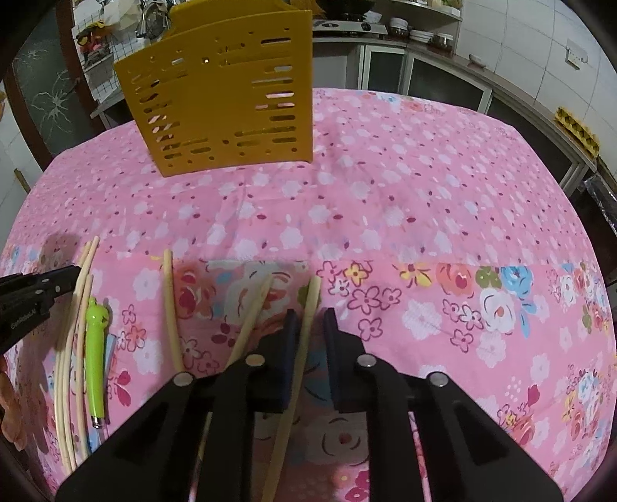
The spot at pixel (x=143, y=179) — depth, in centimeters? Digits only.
19.3

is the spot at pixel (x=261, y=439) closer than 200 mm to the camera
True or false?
True

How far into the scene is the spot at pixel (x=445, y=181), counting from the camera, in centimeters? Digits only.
18.3

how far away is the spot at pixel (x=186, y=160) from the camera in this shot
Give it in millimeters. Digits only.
185

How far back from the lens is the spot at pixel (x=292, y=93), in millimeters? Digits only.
148

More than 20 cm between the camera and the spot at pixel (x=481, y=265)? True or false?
False

